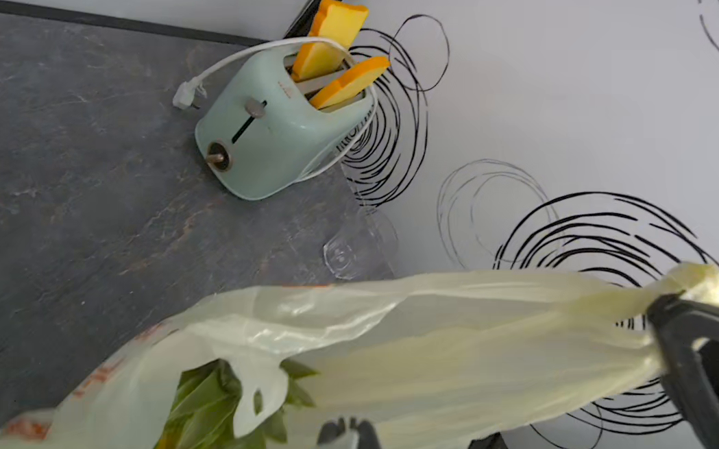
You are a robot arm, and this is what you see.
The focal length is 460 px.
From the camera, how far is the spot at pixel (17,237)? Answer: 0.431m
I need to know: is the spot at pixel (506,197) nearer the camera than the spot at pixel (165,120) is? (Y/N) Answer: N
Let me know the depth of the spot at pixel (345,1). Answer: 0.846m
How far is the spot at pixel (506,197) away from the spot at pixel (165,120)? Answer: 0.518m
